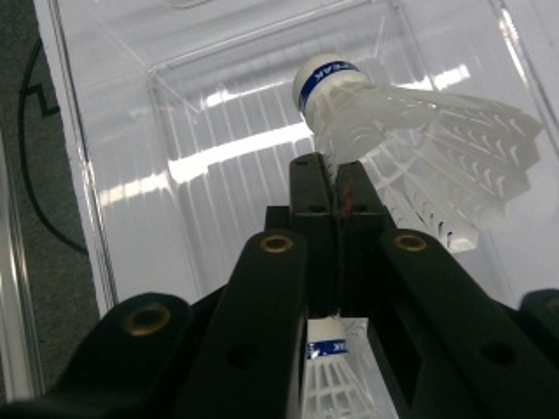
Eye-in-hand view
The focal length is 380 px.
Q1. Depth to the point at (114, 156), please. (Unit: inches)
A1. Estimated at 8.9in.

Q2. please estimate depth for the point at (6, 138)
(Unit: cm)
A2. Estimated at 104.6cm.

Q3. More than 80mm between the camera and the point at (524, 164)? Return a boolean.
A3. True

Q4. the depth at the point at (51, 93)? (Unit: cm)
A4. It's roughly 103.6cm from the lens.

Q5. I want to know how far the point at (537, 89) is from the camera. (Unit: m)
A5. Close to 0.191m.

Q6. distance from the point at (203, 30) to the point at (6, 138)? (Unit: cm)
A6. Somewhere around 106.6cm.

